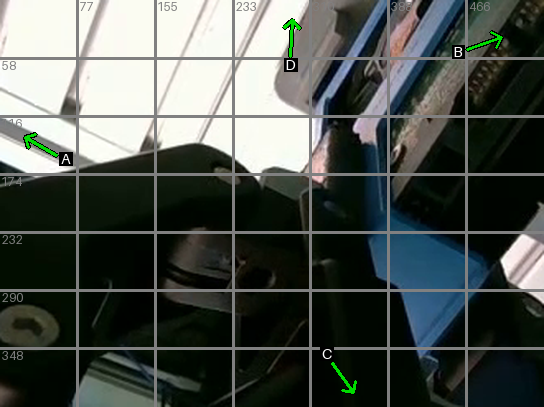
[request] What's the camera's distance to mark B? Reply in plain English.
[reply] 0.110 m or so.
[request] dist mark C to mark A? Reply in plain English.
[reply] 0.293 m or so.
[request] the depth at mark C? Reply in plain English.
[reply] About 0.073 m from the camera.
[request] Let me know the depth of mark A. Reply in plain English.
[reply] Roughly 0.332 m from the viewpoint.
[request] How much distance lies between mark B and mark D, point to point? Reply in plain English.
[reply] Straight line: 0.191 m.
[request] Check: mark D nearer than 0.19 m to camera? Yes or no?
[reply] No
